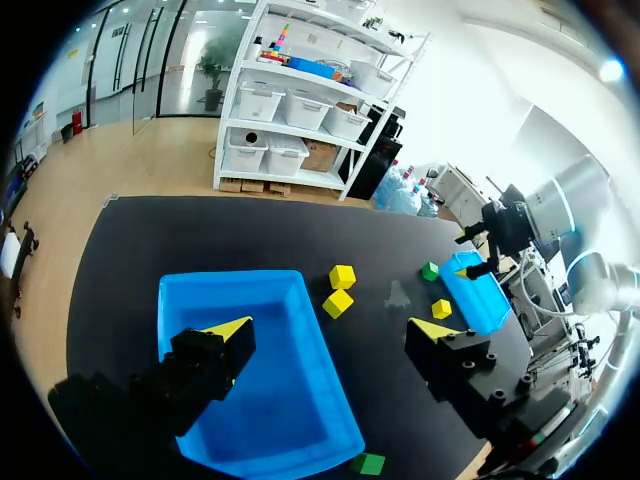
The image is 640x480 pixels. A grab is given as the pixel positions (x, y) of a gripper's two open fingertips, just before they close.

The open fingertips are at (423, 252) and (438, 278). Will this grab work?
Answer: No

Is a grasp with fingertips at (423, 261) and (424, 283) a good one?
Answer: Yes

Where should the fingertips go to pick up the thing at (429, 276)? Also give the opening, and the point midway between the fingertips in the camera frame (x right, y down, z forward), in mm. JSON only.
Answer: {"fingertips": [[421, 261], [436, 286]], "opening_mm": 76, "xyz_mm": [240, 71, 469]}

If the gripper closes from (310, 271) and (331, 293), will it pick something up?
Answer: No

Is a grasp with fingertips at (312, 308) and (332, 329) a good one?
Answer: No

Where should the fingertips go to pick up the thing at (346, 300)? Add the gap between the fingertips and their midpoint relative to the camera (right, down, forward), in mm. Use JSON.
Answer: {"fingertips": [[324, 294], [347, 317]], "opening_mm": 51, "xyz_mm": [9, 95, 316]}

